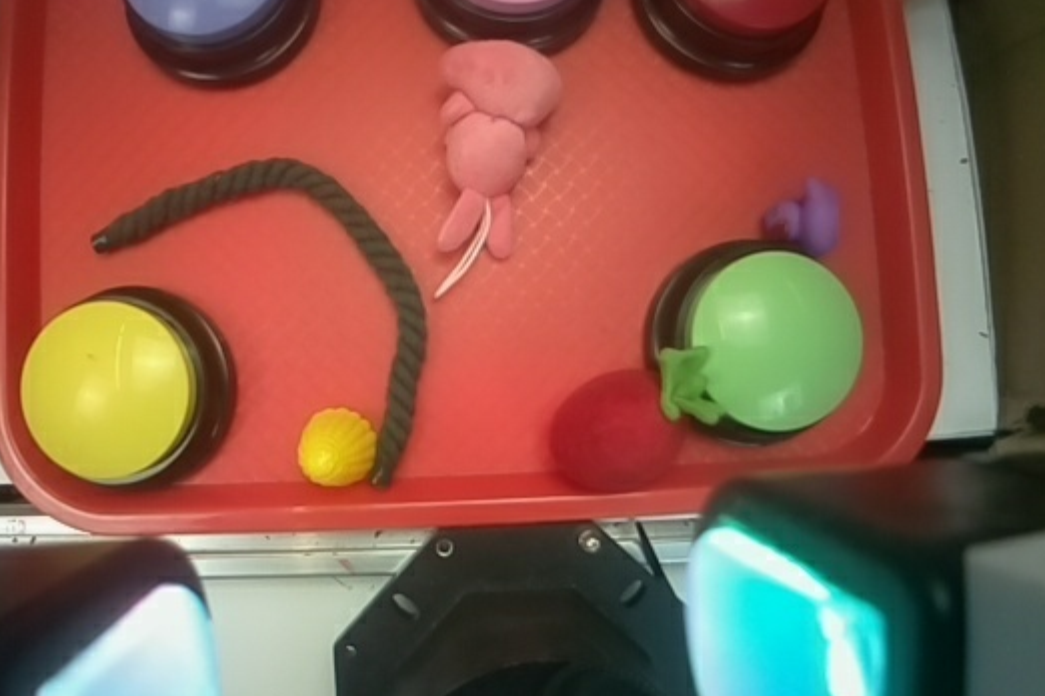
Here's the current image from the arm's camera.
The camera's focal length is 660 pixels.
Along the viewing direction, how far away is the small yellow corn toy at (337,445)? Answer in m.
Around 0.255 meters.

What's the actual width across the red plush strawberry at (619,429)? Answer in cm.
Around 5.0 centimeters.

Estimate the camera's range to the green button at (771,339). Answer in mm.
Around 249 millimeters.

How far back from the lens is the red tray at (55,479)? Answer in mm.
Around 267 millimeters.

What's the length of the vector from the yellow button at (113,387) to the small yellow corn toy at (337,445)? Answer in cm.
Around 8.7 centimeters.

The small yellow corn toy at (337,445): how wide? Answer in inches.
Around 1.2 inches.

